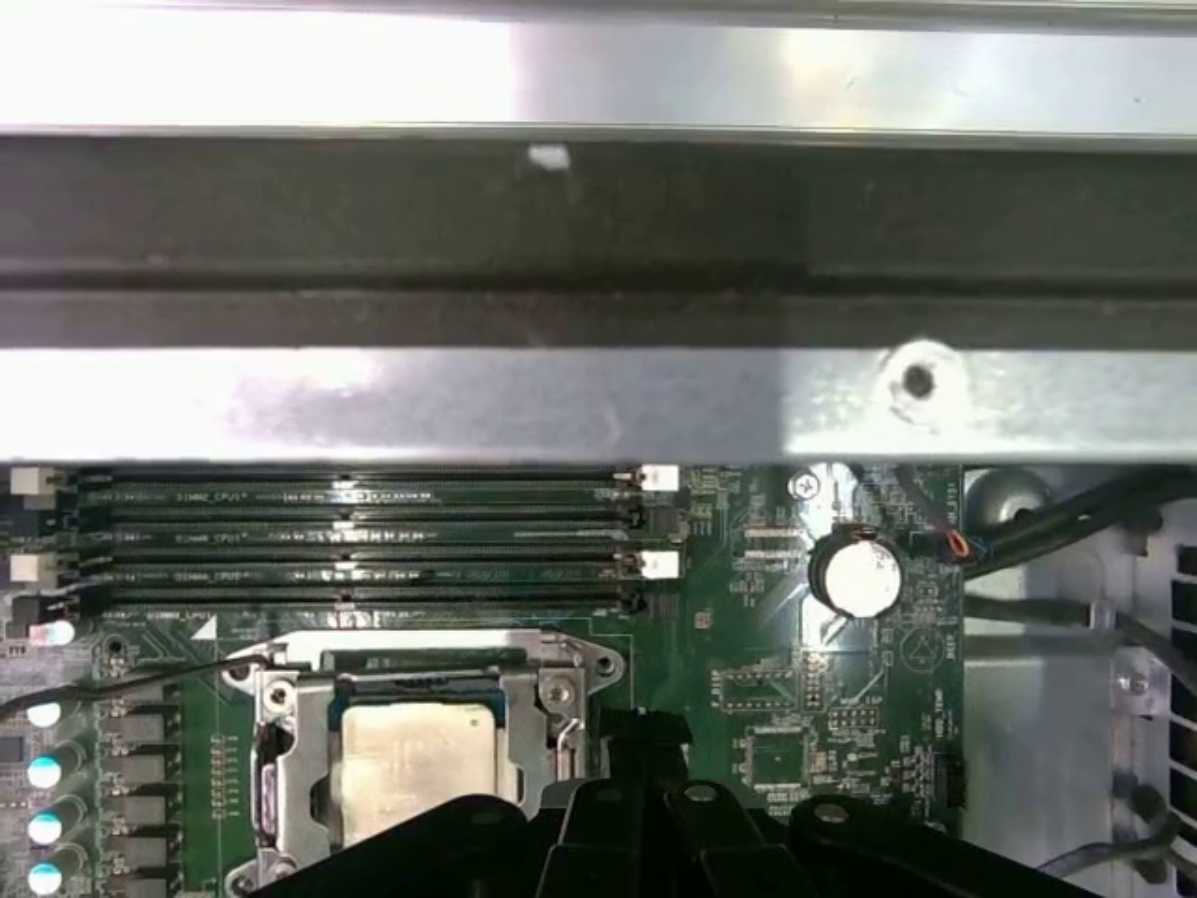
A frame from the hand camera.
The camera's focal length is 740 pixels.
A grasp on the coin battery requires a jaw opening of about 0.024 m.
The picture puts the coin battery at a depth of 0.191 m.
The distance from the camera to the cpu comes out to 0.185 m.
